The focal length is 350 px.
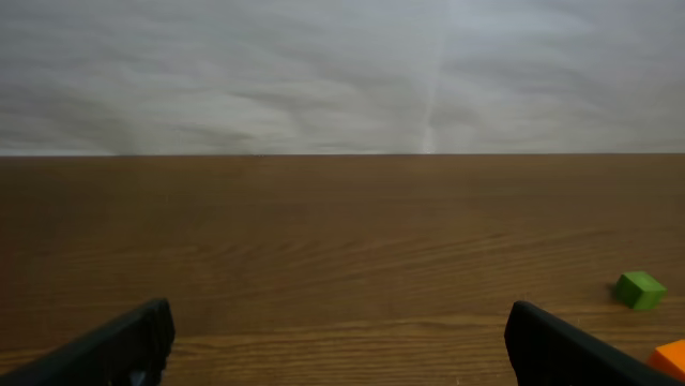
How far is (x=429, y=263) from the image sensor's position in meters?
0.39

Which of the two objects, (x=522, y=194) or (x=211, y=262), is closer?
(x=211, y=262)

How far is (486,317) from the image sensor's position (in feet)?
1.06

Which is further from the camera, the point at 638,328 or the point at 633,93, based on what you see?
the point at 633,93

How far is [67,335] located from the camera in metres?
0.29

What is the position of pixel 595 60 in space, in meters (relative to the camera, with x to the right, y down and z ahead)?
(0.473, -0.242, 0.623)

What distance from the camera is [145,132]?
0.59m

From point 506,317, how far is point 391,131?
1.319ft

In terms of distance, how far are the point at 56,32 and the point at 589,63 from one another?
2.888 ft

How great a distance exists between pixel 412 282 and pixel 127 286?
28.5 cm

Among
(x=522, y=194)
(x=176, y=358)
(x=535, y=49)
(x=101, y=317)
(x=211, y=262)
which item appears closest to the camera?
(x=176, y=358)

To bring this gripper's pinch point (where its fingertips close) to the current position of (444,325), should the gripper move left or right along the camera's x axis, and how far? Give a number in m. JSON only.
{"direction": "right", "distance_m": 0.100}

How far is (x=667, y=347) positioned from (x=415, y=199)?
32.4cm

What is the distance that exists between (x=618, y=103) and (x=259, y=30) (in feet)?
2.26

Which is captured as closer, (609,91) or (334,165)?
(334,165)

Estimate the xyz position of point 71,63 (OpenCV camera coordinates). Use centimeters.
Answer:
(-40.4, -19.9, 52.6)

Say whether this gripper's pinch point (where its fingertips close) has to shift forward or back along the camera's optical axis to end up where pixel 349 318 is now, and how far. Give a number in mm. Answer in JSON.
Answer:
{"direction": "forward", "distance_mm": 220}

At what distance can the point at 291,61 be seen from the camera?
567 mm

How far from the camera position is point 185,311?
0.32m

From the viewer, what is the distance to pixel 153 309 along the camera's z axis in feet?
0.30

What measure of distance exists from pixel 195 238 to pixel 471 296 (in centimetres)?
31.3

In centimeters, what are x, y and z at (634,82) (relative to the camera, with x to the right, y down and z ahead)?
(56.9, -21.3, 65.4)

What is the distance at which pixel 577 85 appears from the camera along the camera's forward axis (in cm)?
64.3

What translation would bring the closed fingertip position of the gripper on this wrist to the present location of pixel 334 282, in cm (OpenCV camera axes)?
(-0.1, 5.5, 26.0)

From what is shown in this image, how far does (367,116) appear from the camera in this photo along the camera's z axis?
62.9cm

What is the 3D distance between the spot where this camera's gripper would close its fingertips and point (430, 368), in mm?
221

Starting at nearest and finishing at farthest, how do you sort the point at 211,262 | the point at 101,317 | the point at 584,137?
the point at 101,317 < the point at 211,262 < the point at 584,137
